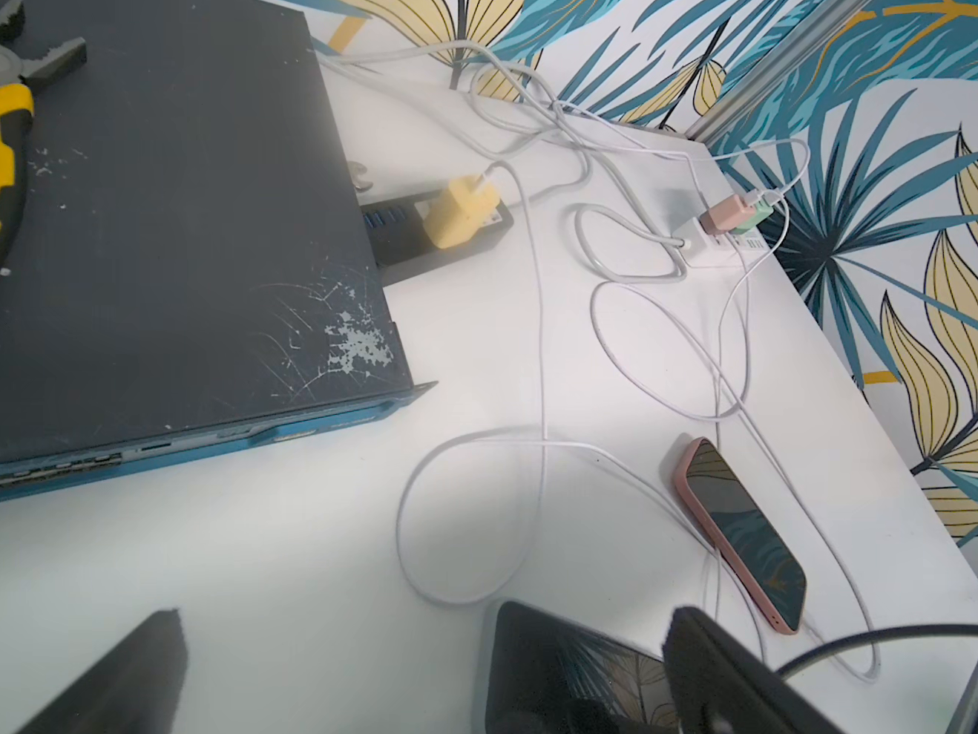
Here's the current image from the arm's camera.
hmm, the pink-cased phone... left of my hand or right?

Right.

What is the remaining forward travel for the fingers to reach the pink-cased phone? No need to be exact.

~0.25 meters.

